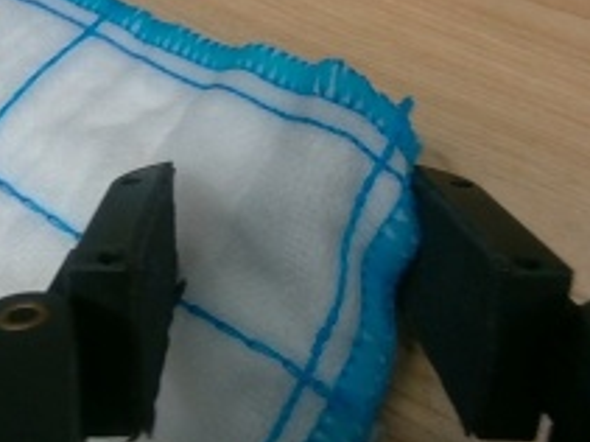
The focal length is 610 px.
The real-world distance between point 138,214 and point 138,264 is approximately 1.1 centimetres.
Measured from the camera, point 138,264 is 7.0 centimetres away.
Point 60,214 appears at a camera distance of 9.7 centimetres.
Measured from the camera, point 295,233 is 8.9 centimetres away.
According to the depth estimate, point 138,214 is 7.8 centimetres from the camera.
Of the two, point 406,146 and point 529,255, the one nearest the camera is point 529,255.
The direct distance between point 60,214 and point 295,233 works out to 4.0 centimetres.
